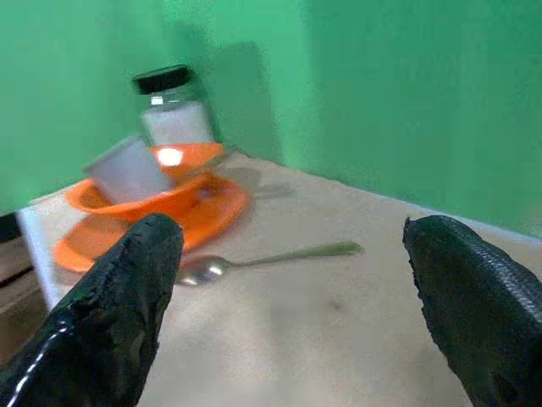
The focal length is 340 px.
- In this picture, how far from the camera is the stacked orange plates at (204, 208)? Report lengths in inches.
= 17.2
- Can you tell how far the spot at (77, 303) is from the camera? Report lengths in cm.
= 6.0
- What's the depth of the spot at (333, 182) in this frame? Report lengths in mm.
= 438
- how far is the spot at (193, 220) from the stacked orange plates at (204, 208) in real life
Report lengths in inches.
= 1.0
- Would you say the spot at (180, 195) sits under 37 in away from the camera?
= yes
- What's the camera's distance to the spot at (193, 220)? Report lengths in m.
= 0.421
